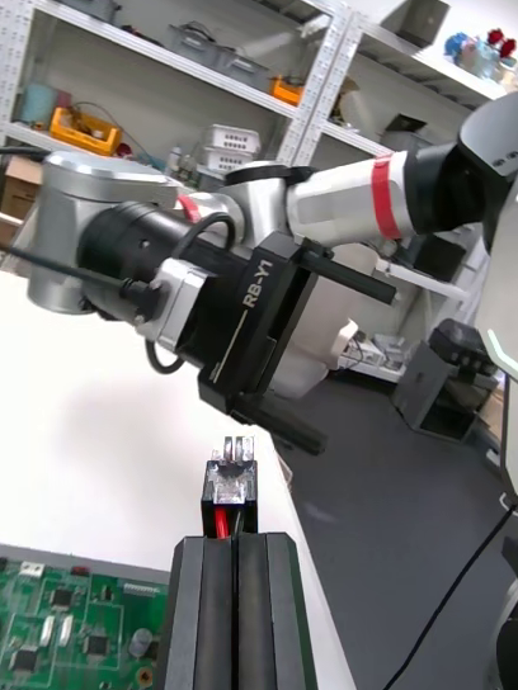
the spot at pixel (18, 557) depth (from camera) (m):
0.291
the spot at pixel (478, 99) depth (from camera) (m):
2.961
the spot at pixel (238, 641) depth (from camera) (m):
0.086
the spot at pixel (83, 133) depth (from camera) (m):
2.666
